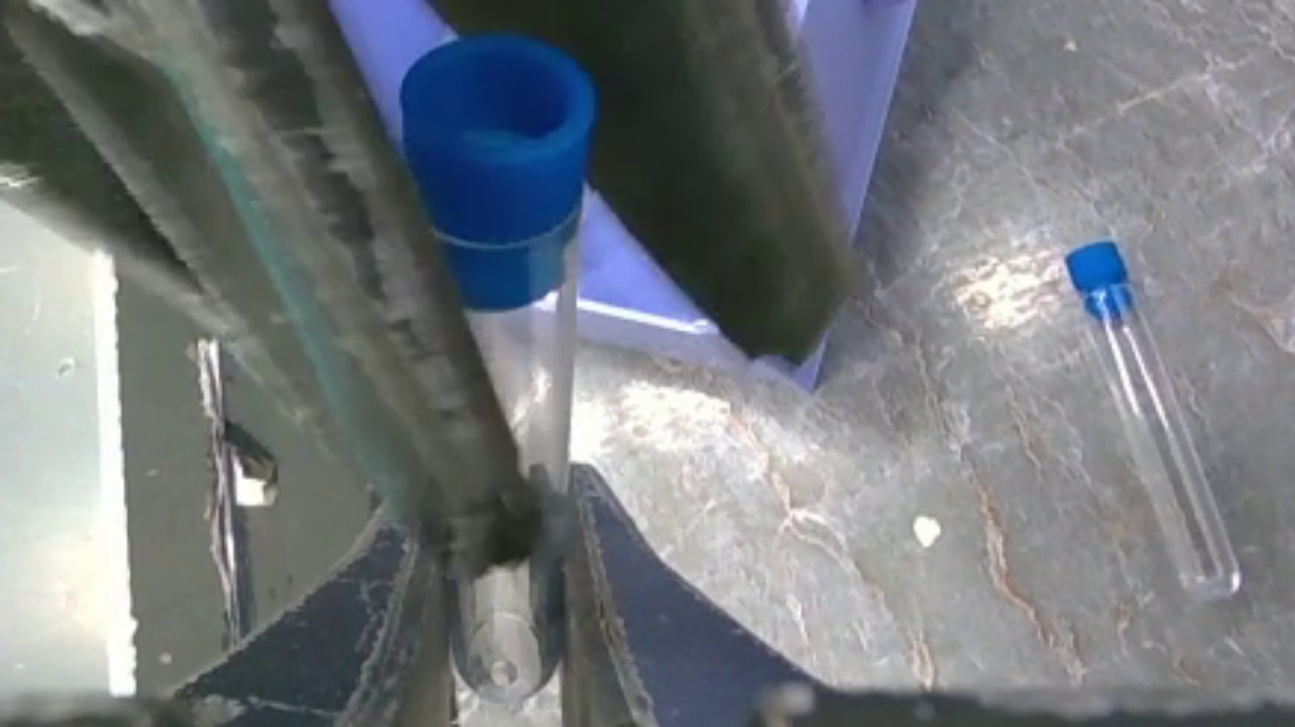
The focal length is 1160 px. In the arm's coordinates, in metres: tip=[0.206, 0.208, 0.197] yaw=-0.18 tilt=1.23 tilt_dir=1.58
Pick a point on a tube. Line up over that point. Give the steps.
Tube: pixel (1169, 471)
Going straight down, the gripper lands at: (852, 599)
Offset right in the picture ≈ 0.079 m
Offset up in the picture ≈ 0.026 m
Picture right, in the arm's axes = (cos(yaw), sin(yaw)) = (cos(-0.18), sin(-0.18)) = (0.984, -0.179)
Picture up, in the arm's axes = (-sin(yaw), cos(yaw)) = (0.179, 0.984)
Move = offset right × picture right + offset up × picture up = 0.079 × (0.984, -0.179) + 0.026 × (0.179, 0.984) = (0.082, 0.011) m
Goal = tip + move = (0.206, 0.208) + (0.082, 0.011) = (0.288, 0.219) m
Distance to move = √(0.082² + 0.011²) = 0.083 m
Lined up already (within 0.02 m)? 0.083 ≥ 0.02, so no
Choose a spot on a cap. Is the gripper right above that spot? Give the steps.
Cap: pixel (492, 107)
Going straight down, the gripper lands at: (852, 599)
Offset right in the picture ≈ 0.037 m (as if seen from straight overhead; perspective puts the point's pixel left of the landing spot)
Offset up in the picture ≈ 0.012 m
Picture right, in the arm's axes = (cos(yaw), sin(yaw)) = (cos(-0.18), sin(-0.18)) = (0.984, -0.179)
Picture up, in the arm's axes = (-sin(yaw), cos(yaw)) = (0.179, 0.984)
Move = offset right × picture right + offset up × picture up = 0.037 × (0.984, -0.179) + 0.012 × (0.179, 0.984) = (0.039, 0.005) m
Goal = tip + move = (0.206, 0.208) + (0.039, 0.005) = (0.245, 0.213) m
Distance to move = √(0.039² + 0.005²) = 0.039 m
Lined up (within 0.02 m)? 0.039 ≥ 0.02, so no
